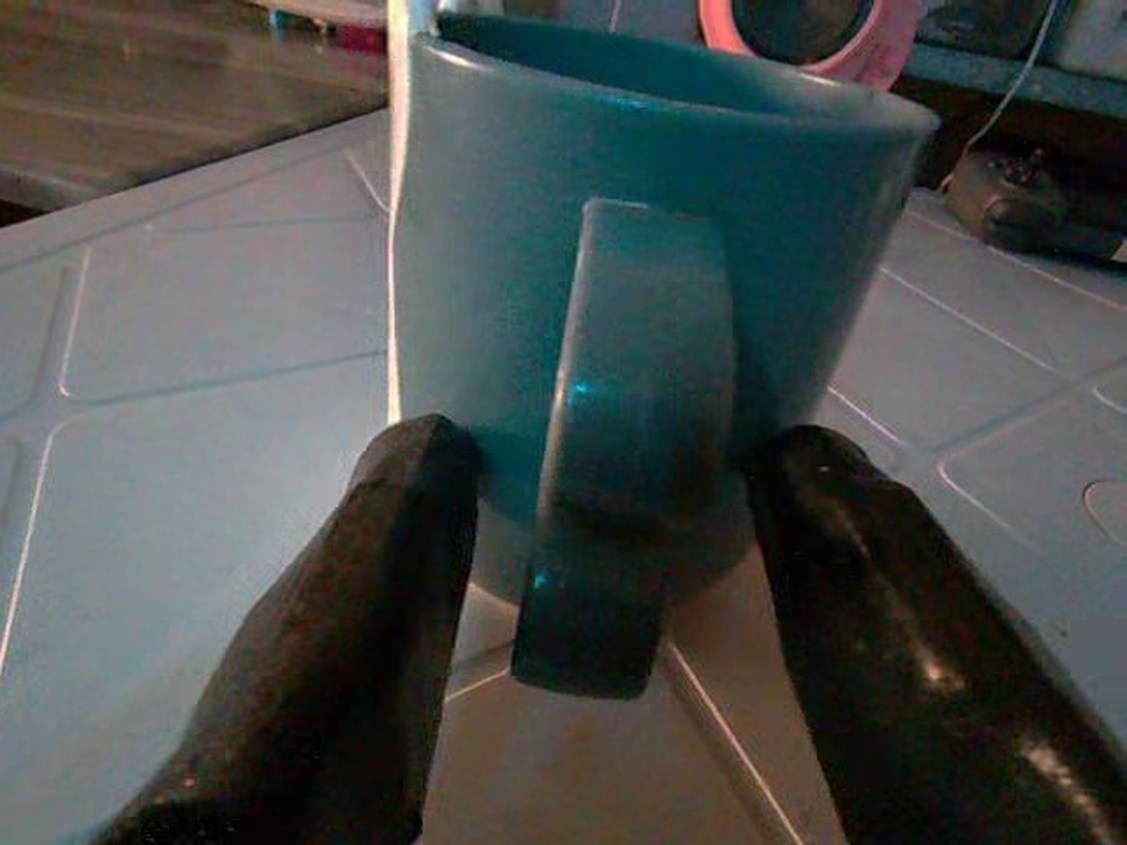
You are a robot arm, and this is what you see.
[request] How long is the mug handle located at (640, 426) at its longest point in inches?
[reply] 2.1
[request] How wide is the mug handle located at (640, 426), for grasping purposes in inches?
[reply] 0.7
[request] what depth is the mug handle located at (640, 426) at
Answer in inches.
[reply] 2.6
